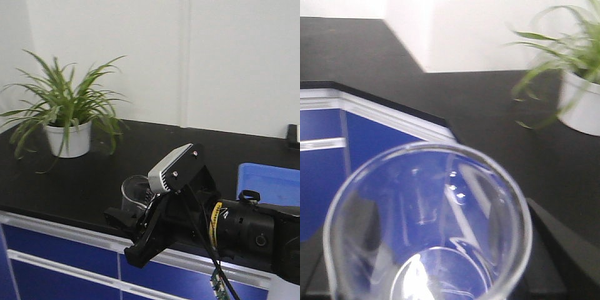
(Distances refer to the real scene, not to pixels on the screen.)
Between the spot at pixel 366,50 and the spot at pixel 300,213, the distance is 0.641 m.
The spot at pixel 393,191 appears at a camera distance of 0.118 m.
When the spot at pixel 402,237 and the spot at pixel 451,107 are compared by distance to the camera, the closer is the spot at pixel 402,237.
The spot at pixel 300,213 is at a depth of 1.081 m.
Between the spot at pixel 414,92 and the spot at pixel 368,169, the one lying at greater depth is the spot at pixel 414,92.
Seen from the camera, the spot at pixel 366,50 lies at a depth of 1.155 m.
